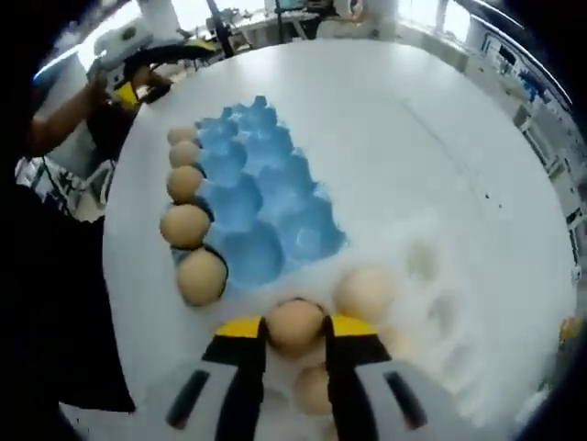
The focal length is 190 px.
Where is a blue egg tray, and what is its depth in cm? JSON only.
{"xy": [273, 227], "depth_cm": 14.5}
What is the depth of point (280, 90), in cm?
27.2
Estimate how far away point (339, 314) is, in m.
0.118
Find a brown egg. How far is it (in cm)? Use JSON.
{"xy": [294, 322], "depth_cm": 10.3}
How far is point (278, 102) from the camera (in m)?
0.256
